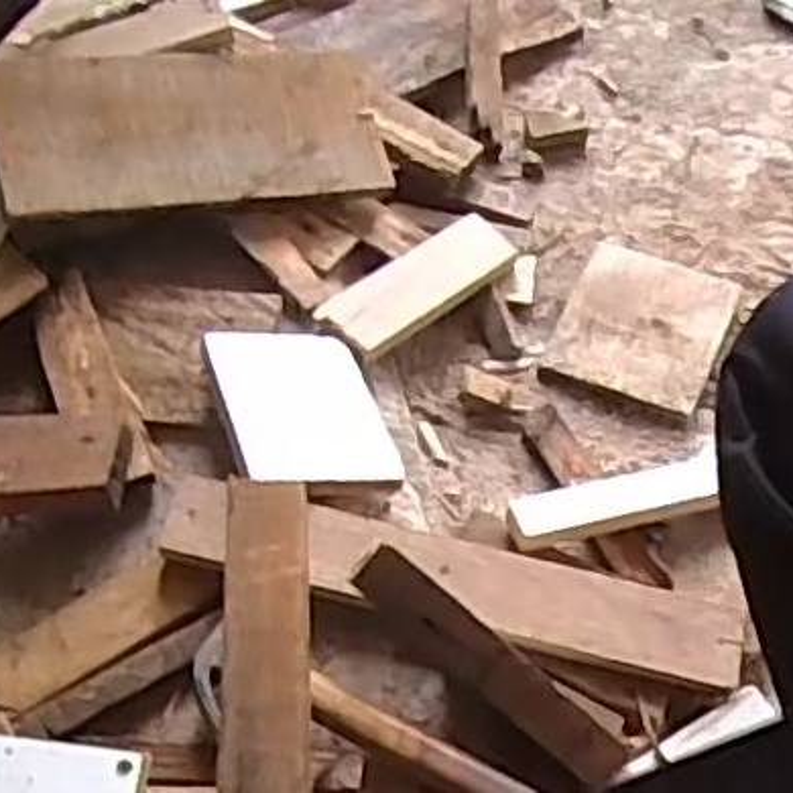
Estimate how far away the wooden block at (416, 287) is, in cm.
88.9
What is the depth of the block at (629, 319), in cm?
90.4
